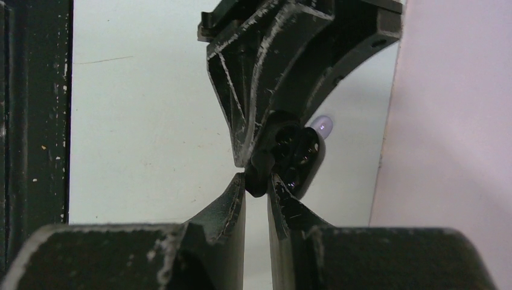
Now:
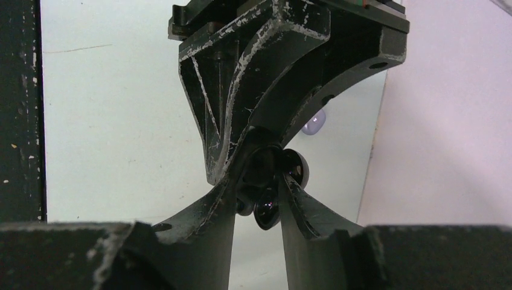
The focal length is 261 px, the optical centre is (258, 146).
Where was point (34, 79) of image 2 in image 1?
[64, 87]
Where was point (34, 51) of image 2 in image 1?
[66, 62]
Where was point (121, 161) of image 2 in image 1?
[137, 164]
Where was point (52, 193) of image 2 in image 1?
[74, 193]
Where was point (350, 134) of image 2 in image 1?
[358, 143]
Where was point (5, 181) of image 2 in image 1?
[34, 180]
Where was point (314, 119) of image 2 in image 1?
[322, 126]
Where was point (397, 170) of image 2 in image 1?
[406, 179]
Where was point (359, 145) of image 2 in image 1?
[367, 154]
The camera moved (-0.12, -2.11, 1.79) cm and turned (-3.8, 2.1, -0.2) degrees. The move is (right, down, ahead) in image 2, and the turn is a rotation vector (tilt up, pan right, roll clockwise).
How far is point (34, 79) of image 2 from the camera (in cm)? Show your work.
Match in image 1: (64, 87)
Lens distortion: small
Corrected for the turn = (64, 87) rotated by (3.8, -2.1, 0.2) degrees = (45, 66)
Disparity in y = 66 - 79 = -13 px
Pixels from centre = 66 - 146 = -80 px
Depth = (focal length * move down - pixels from centre * move ahead) / disparity = (261 * (-2.11) - (-80) * 1.79) / (-13) = (-550.71 - (-143.2)) / (-13) = -407.51 / (-13) = 31.3 cm
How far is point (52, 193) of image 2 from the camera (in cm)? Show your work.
Match in image 1: (74, 193)
Lens distortion: small
Corrected for the turn = (74, 193) rotated by (3.8, -2.1, 0.2) degrees = (61, 176)
Disparity in y = 176 - 193 = -17 px
Pixels from centre = 176 - 146 = 30 px
Depth = (focal length * move down - pixels from centre * move ahead) / disparity = (261 * (-2.11) - 30 * 1.79) / (-17) = (-550.71 - 53.7) / (-17) = -604.41 / (-17) = 35.6 cm
